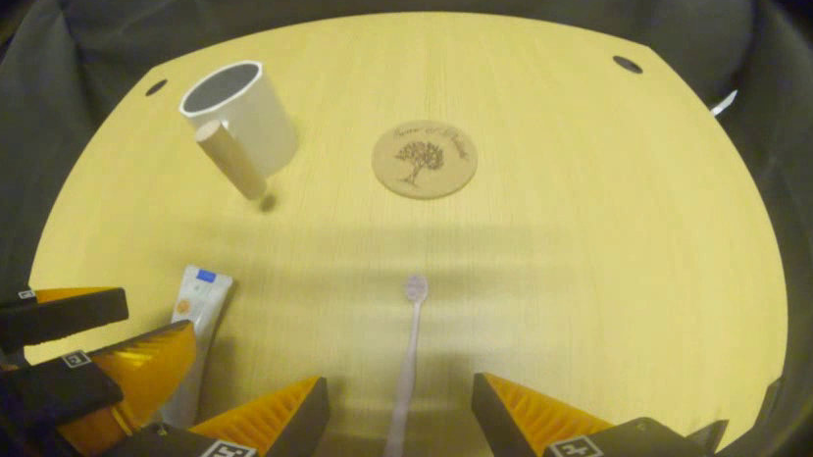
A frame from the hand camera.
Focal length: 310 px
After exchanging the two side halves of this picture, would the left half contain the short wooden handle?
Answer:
no
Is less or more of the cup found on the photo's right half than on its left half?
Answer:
less
